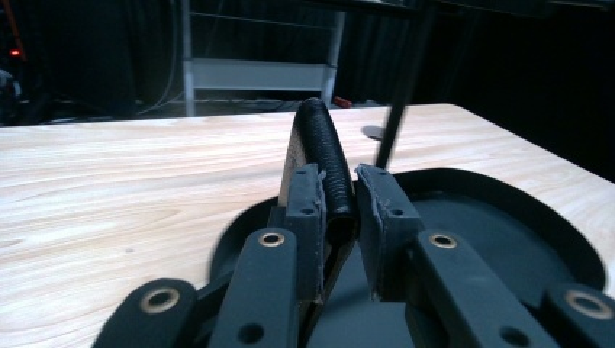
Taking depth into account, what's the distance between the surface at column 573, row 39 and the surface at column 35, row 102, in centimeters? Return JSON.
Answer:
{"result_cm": 207.7}
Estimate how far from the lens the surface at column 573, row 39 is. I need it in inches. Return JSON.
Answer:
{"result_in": 36.7}
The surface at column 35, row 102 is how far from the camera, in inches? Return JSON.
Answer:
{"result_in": 55.4}
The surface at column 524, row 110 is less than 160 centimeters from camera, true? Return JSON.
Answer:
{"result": true}
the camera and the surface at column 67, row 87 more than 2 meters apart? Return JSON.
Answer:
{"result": false}
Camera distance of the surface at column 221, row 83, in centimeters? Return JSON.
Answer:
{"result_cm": 154.1}
